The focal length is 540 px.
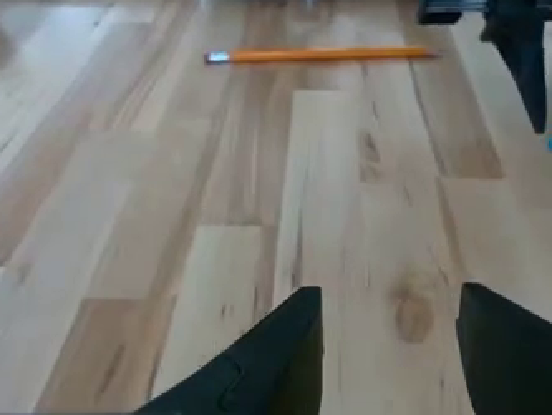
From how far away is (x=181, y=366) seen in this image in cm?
23.5

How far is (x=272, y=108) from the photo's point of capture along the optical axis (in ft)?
1.264

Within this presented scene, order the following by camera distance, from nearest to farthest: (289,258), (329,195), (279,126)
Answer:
(289,258) < (329,195) < (279,126)

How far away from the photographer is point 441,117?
0.368 metres

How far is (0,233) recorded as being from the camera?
1.002 ft

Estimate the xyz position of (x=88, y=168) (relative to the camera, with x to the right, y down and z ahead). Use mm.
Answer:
(-112, -23, 345)

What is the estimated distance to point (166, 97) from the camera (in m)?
0.405

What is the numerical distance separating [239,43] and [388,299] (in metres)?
0.293

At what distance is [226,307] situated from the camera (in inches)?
10.09

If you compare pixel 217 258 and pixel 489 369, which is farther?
pixel 217 258

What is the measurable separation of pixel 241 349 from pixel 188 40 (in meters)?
0.435

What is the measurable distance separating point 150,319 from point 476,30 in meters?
0.387

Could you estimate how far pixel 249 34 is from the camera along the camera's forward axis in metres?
0.480

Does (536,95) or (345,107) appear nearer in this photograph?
(536,95)

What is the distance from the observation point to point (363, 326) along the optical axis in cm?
24.2

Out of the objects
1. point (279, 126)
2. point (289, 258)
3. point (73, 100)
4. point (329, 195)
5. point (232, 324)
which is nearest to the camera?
point (232, 324)

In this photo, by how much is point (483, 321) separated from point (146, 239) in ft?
0.758

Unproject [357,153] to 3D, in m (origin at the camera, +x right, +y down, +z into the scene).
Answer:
(0.052, -0.034, 0.341)

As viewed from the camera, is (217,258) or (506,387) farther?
(217,258)

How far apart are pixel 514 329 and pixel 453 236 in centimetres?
21.0

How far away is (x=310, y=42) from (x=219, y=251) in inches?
9.89

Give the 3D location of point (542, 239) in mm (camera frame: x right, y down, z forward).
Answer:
(144, 17, 273)

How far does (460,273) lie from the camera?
0.856ft
